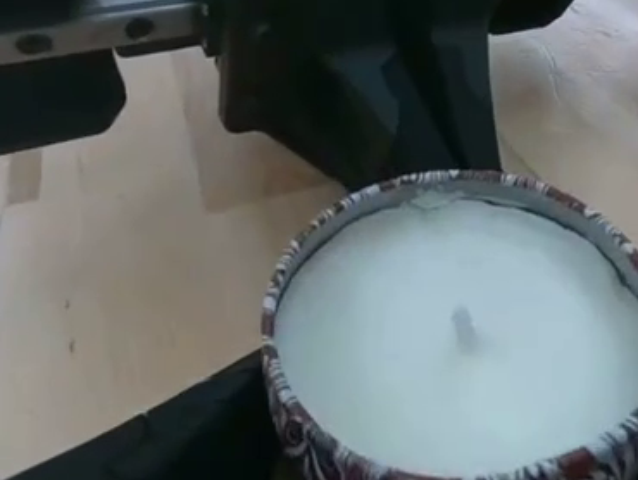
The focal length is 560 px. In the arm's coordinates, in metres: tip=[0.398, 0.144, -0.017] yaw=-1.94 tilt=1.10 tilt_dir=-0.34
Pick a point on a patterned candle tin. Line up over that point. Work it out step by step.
Patterned candle tin: at (466, 363)
Where the gripper would land: (456, 369)
Error right in the picture ~ 0.001 m
Error up in the picture ~ -0.010 m
Picture right, in the arm's axes = (cos(yaw), sin(yaw)) = (cos(-1.94), sin(-1.94)) = (-0.361, -0.933)
Picture up, in the arm's axes = (-sin(yaw), cos(yaw)) = (0.933, -0.361)
Move = error right * picture right + error up * picture up = 0.001 * (-0.361, -0.933) + (-0.010) * (0.933, -0.361) = (-0.010, 0.003) m
New position = tip + move = (0.398, 0.144) + (-0.010, 0.003) = (0.388, 0.147) m
Distance to move = sqrt((-0.010)**2 + 0.003**2) = 0.010 m
Lined up before the move (within 0.02 m)? 0.010 < 0.02, so yes
